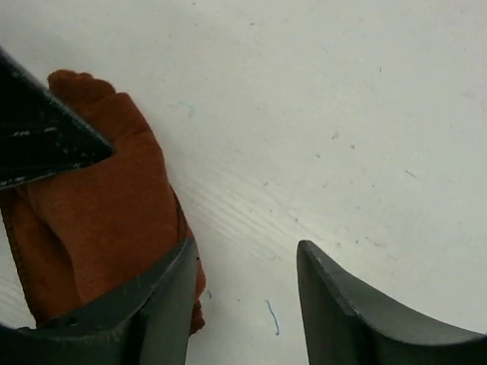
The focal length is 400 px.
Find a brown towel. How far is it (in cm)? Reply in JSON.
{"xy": [86, 229], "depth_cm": 20.4}
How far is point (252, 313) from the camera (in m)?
0.258
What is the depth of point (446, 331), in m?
0.075
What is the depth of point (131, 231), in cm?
20.9
